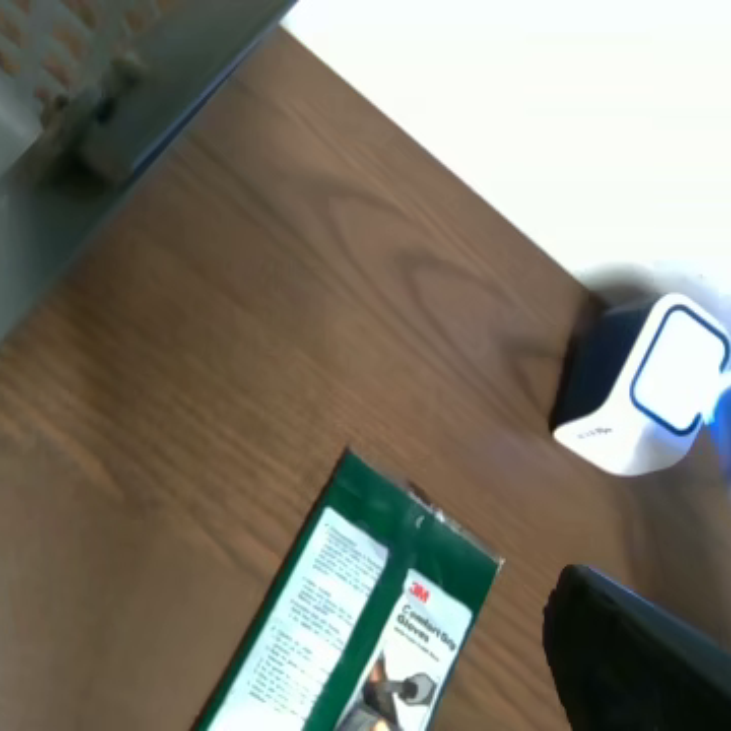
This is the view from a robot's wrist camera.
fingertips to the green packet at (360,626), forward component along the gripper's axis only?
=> ~22.1 cm
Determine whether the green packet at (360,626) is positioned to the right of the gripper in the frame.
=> Yep
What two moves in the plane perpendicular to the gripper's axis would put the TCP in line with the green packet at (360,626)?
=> Right by 5.6 cm and down by 24.8 cm
